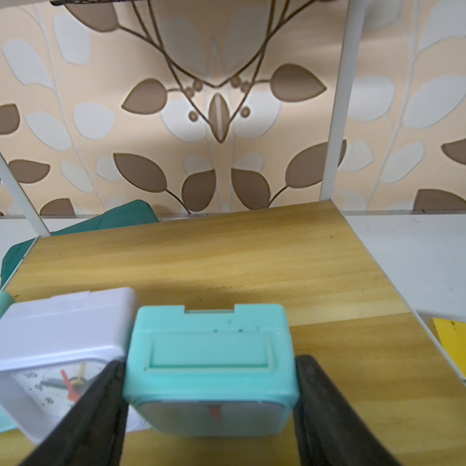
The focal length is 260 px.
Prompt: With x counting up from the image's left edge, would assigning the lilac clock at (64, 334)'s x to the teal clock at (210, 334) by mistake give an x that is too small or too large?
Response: Too small

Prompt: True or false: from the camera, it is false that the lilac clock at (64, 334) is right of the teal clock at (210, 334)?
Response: True

